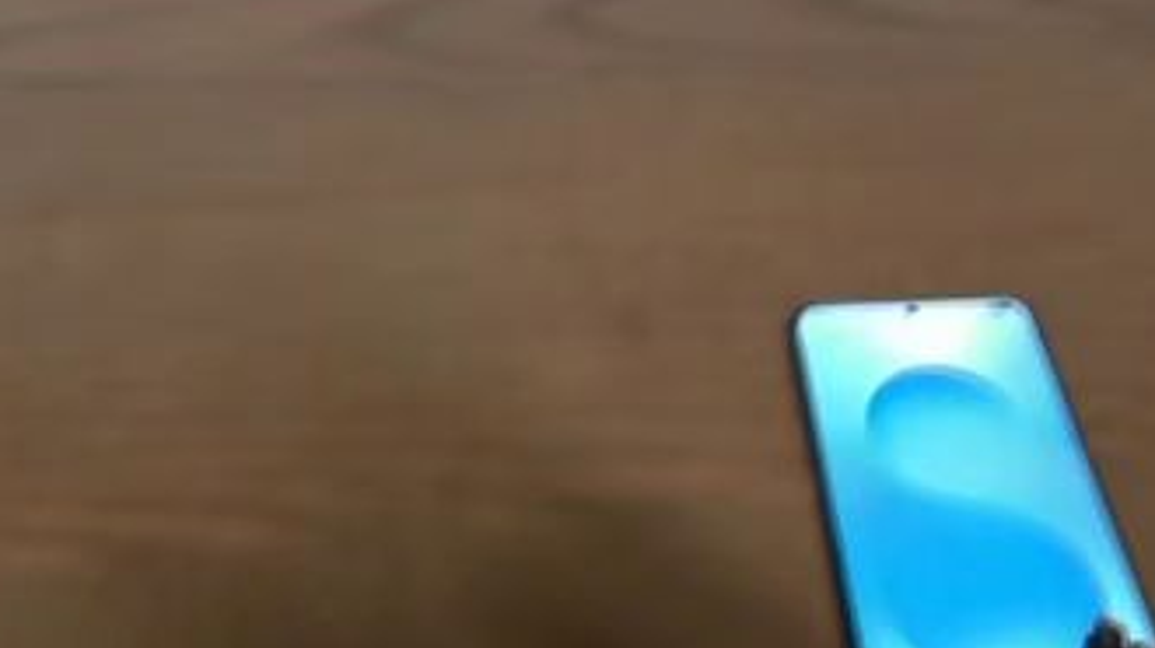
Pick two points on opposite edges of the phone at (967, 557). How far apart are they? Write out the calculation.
Physical size: about 7.6 cm
Edges: (840, 582), (1115, 529)
Size in the image = sqrt((1115 - 840)^2 + (582 - 529)^2) = 280 px
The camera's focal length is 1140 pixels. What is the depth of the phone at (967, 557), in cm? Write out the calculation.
Depth = focal length * physical size / size in the image = 1140 * 7.6 / 280 = 30.9 cm
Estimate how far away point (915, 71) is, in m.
0.450
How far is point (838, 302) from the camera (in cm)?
36.7
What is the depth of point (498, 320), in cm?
36.8
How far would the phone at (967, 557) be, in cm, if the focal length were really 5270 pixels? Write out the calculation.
Depth = focal length * physical size / size in the image = 5270 * 7.6 / 280 = 143.0 cm
